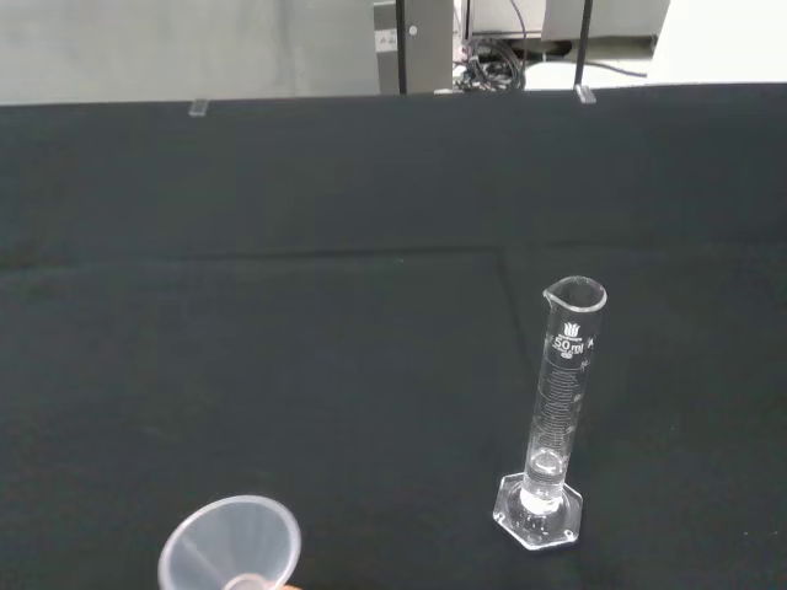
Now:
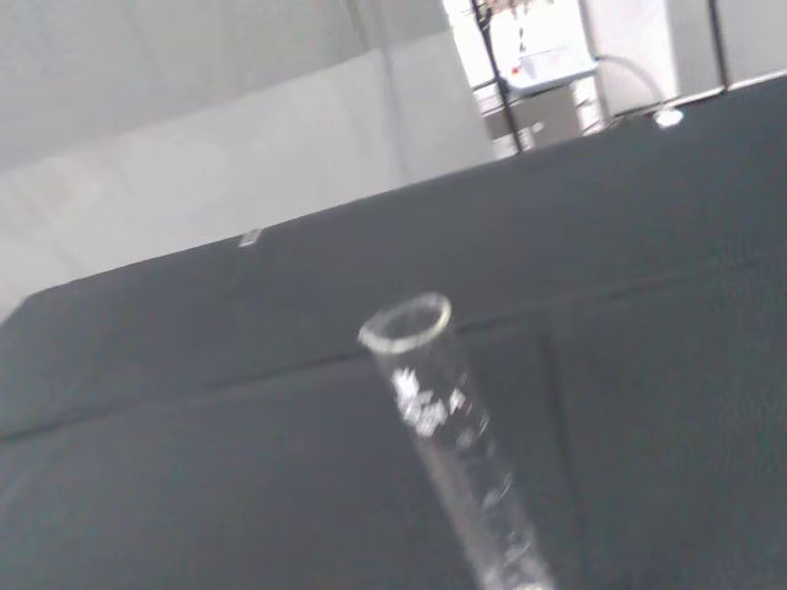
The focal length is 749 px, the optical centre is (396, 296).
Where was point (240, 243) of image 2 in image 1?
[189, 112]
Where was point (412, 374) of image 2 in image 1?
[578, 327]
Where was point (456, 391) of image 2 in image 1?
[592, 339]
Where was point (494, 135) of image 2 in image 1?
[377, 27]
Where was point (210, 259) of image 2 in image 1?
[162, 119]
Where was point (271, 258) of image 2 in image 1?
[232, 135]
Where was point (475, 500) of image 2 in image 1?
[569, 397]
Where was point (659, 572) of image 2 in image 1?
[595, 445]
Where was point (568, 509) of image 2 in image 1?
[533, 399]
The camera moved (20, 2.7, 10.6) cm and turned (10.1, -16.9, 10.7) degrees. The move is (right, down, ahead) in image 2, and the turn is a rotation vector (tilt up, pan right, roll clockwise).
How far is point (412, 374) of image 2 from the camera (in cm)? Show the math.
Same point in image 1: (578, 327)
Lens distortion: small
Corrected for the turn = (578, 327) rotated by (-10.1, 16.9, -10.7) degrees = (861, 412)
Parallax in x = 861 - 412 = 449 px
Pixels from centre = 861 - 396 = 465 px
Depth = (focal length · move right - pixels from centre · move ahead) / parallax = (749 · 20 - 465 · 10.6) / 449 = (14980 - 4929) / 449 = 10051 / 449 = 22.4 cm
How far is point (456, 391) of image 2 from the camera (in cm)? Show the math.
Same point in image 1: (592, 339)
Lens distortion: small
Corrected for the turn = (592, 339) rotated by (-10.1, 16.9, -10.7) degrees = (883, 423)
Parallax in x = 883 - 456 = 427 px
Pixels from centre = 883 - 396 = 487 px
Depth = (focal length · move right - pixels from centre · move ahead) / parallax = (749 · 20 - 487 · 10.6) / 427 = (14980 - 5162.2) / 427 = 9817.8 / 427 = 23.0 cm
